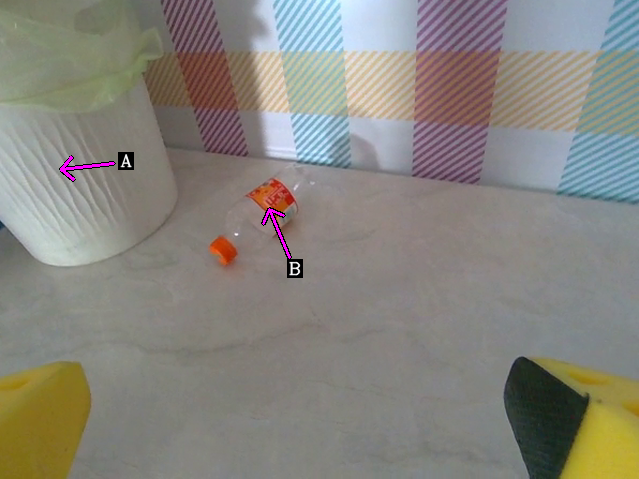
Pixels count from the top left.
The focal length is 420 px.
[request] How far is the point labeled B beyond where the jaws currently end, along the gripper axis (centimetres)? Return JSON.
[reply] {"estimate_cm": 38.0}
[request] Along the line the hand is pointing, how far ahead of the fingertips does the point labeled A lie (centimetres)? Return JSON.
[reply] {"estimate_cm": 35.7}
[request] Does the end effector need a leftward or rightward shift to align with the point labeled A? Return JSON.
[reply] {"estimate": "left"}
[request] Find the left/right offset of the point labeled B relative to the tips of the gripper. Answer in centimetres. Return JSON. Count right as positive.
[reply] {"right_cm": -2.8}
